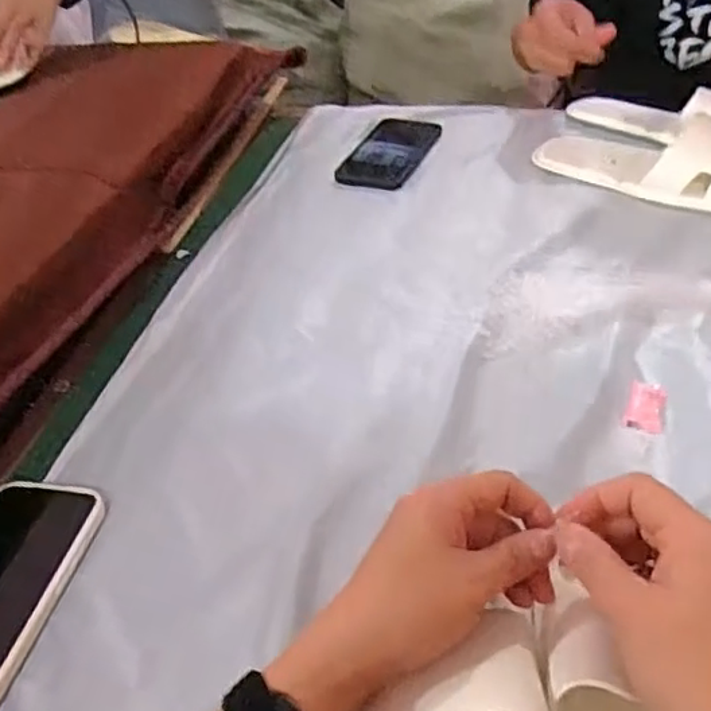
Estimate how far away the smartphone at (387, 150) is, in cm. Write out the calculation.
Edges: (335, 180), (441, 126)
True size parallel to the image plane ≈ 13.9 cm
Apparent size = √((441 - 335)² + (180 - 126)²) = 119 px
Focal length ≈ 760 px
Distance = focal length × true size / apparent size = 760 × 13.9 / 119 = 88.8 cm
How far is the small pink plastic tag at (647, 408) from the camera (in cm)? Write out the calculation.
Edges: (653, 384), (640, 431)
True size parallel to the image plane ≈ 3.4 cm
Apparent size = √((653 - 640)² + (431 - 384)²) = 49 px
Distance = focal length × true size / apparent size = 760 × 3.4 / 49 = 52.7 cm
